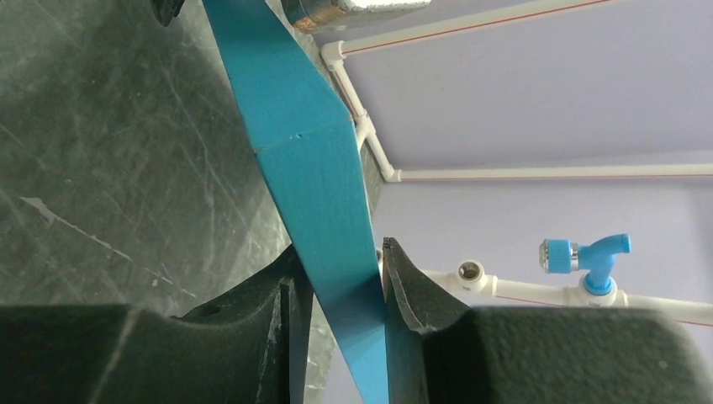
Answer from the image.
Q: how far away is the point at (365, 55) from the camera in this shot
Give it in metres. Number only.
A: 0.736
Q: how far away is the point at (600, 183) from the camera in this shot
Give it in metres. Number only.
A: 0.777
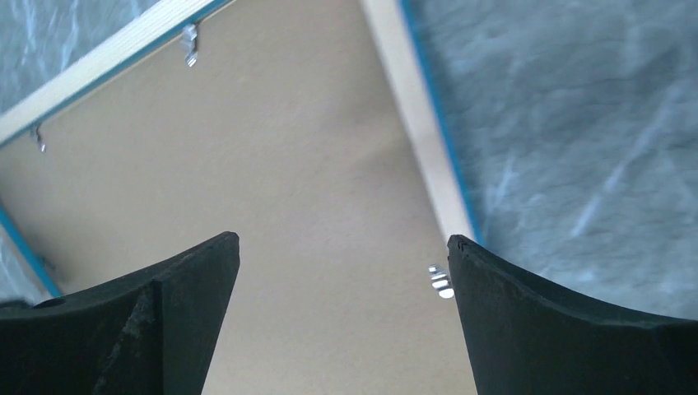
Q: how far away is the point at (666, 186) from the camera in this shot
Give it in metres. Number only.
A: 0.167
Q: how far away is the point at (671, 64) from the camera in this shot
Give it in metres. Number only.
A: 0.150
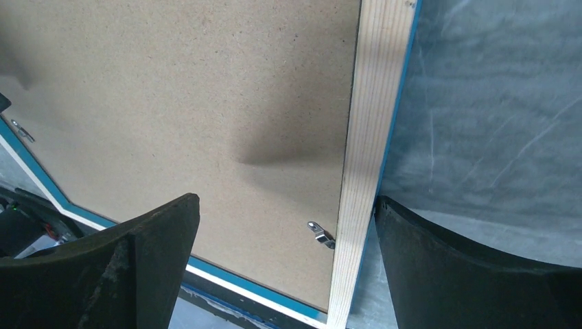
Q: how far away is the point at (204, 289) from the camera in this shot
Give it in metres. Number only.
A: 0.371
Q: how far away is the point at (311, 286) from the camera in this shot
Give it in metres. Number only.
A: 0.233
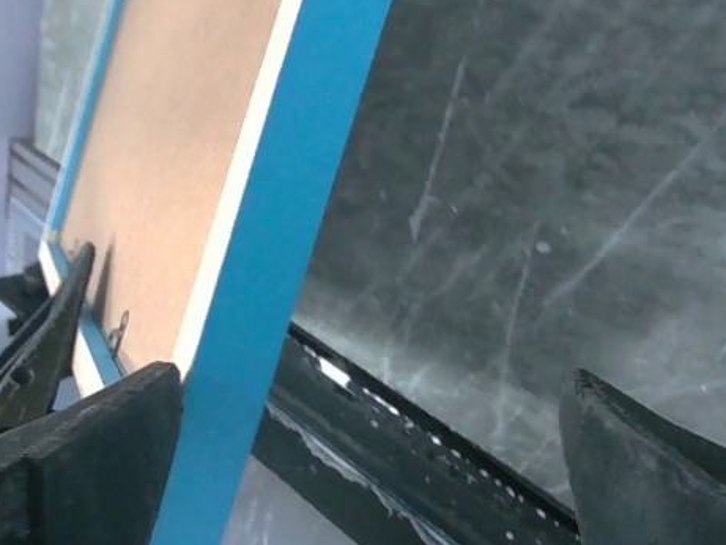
Q: how far away is the point at (377, 260) from the camera in this shot
Give it in metres. Number only.
A: 0.459
Q: how far away is the point at (57, 81) from the camera in this shot
Give it in metres. Number only.
A: 0.704
